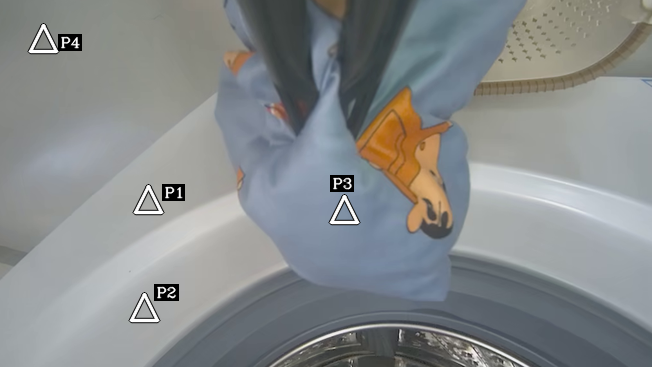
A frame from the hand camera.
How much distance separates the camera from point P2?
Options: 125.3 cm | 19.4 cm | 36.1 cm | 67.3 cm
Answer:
19.4 cm
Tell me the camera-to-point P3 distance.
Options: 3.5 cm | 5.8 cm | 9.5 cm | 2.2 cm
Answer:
9.5 cm
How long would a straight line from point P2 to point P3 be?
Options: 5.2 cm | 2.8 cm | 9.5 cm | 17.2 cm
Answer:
17.2 cm
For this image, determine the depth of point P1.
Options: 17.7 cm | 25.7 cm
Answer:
25.7 cm
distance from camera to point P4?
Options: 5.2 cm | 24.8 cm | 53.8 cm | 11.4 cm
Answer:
53.8 cm
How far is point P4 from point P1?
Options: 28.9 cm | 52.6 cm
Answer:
52.6 cm
